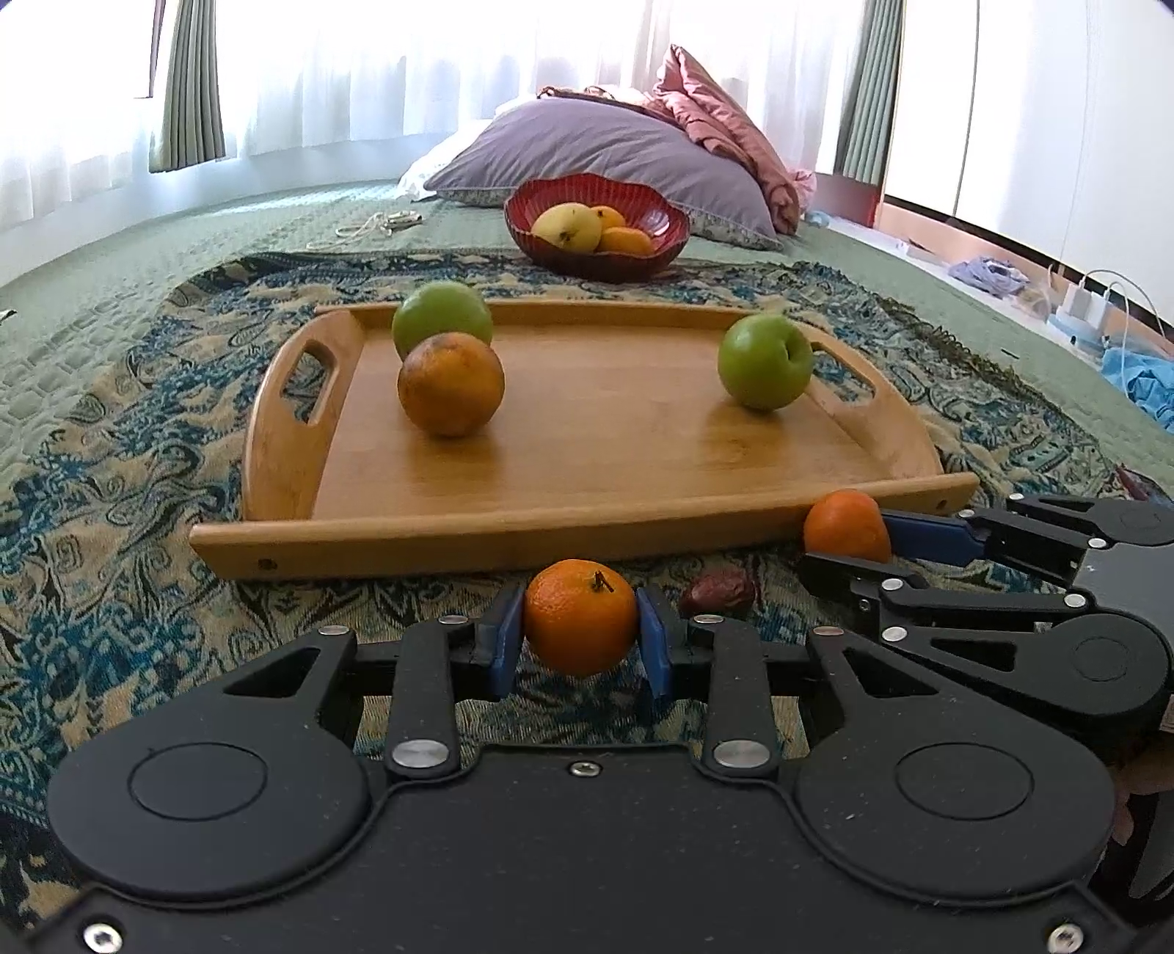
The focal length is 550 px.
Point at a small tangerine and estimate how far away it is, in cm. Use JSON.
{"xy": [579, 615], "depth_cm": 12.4}
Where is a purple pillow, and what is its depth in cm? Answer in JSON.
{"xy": [610, 158], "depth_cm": 90.0}
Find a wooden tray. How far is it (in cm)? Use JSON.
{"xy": [588, 470], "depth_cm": 25.7}
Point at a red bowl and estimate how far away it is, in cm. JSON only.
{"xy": [572, 262], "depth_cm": 54.9}
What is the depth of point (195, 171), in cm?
124.5
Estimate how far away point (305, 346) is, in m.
0.289
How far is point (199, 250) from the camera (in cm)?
70.5
